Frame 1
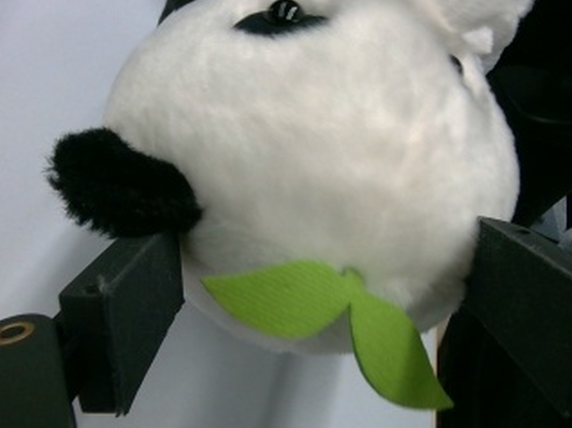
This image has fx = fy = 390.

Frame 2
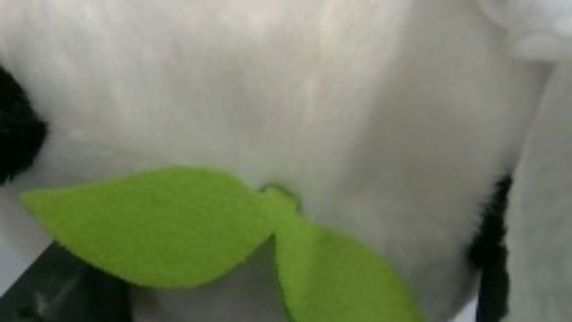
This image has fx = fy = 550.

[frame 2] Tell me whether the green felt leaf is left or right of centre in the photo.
left
